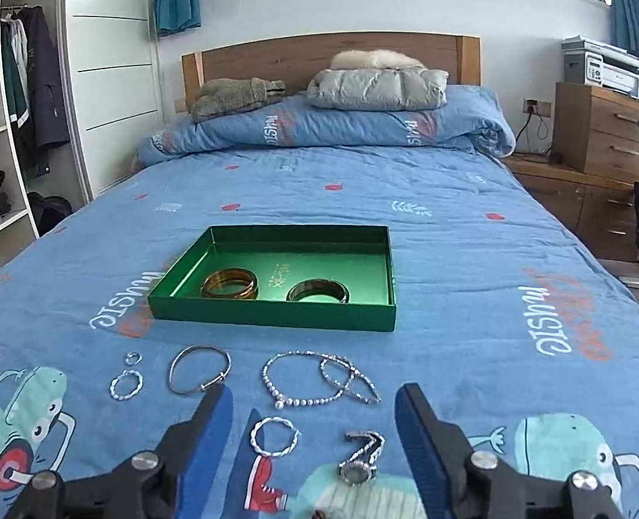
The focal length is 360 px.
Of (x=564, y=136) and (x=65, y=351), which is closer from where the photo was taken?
(x=65, y=351)

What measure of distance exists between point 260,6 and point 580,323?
6.537ft

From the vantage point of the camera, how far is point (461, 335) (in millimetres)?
377

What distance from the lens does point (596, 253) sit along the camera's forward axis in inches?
57.34

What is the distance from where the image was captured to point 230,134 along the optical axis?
1405 millimetres

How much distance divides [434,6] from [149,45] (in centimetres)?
158.9

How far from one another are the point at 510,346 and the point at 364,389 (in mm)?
172

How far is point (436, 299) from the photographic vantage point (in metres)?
0.442

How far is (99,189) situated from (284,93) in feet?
3.257

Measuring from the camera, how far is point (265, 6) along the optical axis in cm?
158.5

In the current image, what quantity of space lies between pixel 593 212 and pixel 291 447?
1784 millimetres

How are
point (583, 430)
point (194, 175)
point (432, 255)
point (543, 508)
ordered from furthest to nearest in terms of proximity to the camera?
point (194, 175) → point (432, 255) → point (583, 430) → point (543, 508)

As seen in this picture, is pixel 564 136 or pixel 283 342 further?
pixel 564 136

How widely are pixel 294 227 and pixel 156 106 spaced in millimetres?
1828

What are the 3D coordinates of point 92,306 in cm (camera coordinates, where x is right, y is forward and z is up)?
(-34.3, 46.7, -6.4)

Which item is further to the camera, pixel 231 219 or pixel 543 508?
pixel 231 219

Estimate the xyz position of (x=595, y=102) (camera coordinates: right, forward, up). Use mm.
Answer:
(1228, 1162, 741)

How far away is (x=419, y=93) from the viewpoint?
1241 mm

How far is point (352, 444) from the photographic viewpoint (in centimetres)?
26.7

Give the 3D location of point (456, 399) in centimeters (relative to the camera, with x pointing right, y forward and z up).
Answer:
(12.6, 29.8, -12.6)

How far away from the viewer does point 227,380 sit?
0.334m

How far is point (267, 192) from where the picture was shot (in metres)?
0.875

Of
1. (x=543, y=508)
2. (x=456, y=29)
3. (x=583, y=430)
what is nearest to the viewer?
(x=543, y=508)
